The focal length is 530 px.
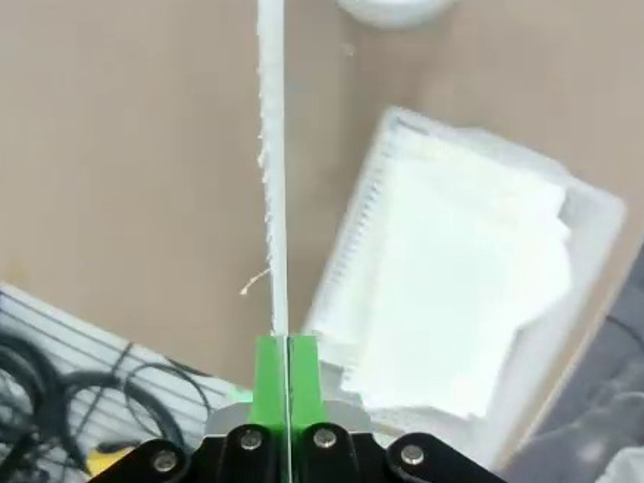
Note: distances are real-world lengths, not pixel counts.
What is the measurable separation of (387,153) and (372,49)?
93 mm

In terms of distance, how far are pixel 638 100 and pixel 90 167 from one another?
1.751ft

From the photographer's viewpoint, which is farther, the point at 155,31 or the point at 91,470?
the point at 91,470

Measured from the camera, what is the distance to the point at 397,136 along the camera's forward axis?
0.449 m

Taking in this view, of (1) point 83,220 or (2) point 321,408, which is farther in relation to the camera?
(1) point 83,220

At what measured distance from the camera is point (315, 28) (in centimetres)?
44.3

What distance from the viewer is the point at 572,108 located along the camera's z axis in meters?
0.438

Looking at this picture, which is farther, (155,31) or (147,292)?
(147,292)

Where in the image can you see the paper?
[272,102]

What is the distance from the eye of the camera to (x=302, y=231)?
49.4cm

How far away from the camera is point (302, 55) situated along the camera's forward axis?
451 mm

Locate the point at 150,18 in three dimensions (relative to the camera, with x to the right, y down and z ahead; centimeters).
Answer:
(-16.0, -20.7, 45.2)

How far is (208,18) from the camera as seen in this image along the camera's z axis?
0.448 meters

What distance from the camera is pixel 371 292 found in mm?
490

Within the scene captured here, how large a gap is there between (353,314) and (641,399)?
142.3cm

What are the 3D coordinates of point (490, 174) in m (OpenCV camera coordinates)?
(0.147, -0.059, 0.450)

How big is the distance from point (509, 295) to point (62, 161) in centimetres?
45.8

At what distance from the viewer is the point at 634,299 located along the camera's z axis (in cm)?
136.0
